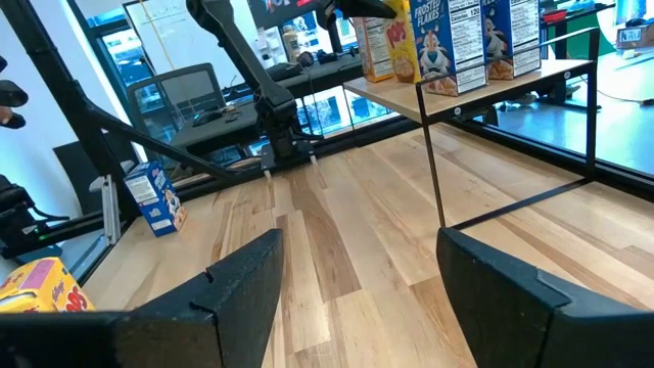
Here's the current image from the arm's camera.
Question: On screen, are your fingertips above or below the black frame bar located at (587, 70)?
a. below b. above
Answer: a

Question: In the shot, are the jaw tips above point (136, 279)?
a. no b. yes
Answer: b

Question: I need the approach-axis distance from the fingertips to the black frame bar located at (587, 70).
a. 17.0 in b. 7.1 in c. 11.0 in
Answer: c

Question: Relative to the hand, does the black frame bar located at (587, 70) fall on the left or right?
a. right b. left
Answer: a

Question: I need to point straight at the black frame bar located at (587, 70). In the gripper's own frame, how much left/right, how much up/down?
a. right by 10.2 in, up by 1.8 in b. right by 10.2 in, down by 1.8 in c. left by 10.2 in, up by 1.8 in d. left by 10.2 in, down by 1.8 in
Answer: a

